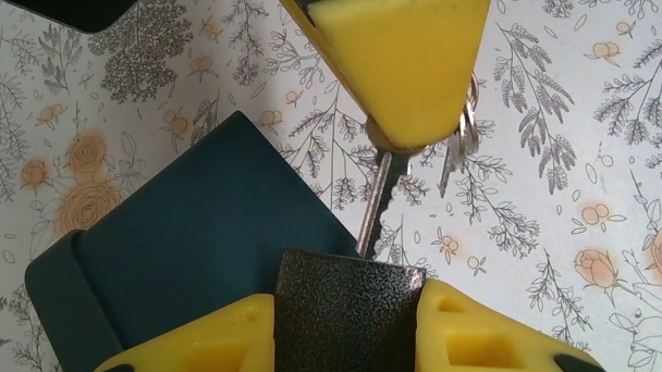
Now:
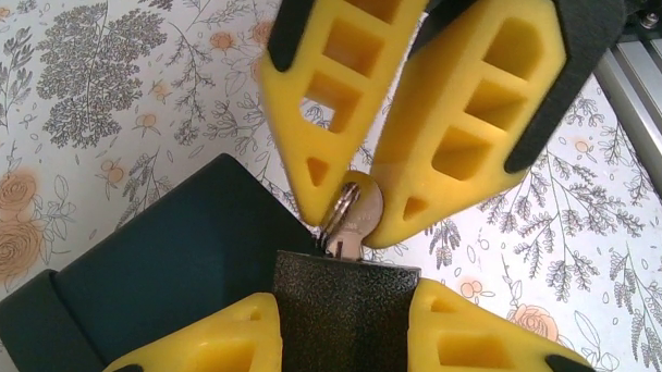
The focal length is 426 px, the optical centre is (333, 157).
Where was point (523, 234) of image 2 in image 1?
[657, 144]
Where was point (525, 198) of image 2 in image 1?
[656, 100]
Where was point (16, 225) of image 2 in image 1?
[94, 187]
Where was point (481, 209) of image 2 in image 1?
[599, 118]
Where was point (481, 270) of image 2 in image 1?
[606, 191]
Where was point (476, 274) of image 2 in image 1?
[599, 196]
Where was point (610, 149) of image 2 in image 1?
out of view
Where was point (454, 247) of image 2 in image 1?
[569, 167]
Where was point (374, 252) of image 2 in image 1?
[472, 182]
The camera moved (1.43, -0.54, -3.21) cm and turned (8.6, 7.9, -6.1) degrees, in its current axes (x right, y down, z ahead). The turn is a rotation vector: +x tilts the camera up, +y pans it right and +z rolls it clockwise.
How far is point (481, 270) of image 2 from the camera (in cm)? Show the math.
In image 1: (606, 191)
Lens distortion: small
Without the rotation = (606, 191) rotated by (-8.6, -7.9, 6.1) degrees = (527, 276)
Parallax in x = 527 - 481 = 46 px
Pixels from centre = 527 - 333 = 194 px
Depth = (focal length × move right - pixels from centre × move ahead) / parallax = (426 × 1.43 - 194 × (-3.21)) / 46 = (609.18 - (-622.74)) / 46 = 1231.92 / 46 = 26.8 cm
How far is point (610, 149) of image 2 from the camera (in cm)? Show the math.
In image 1: out of view, so can't triangulate
Depth ≈ 30.2 cm
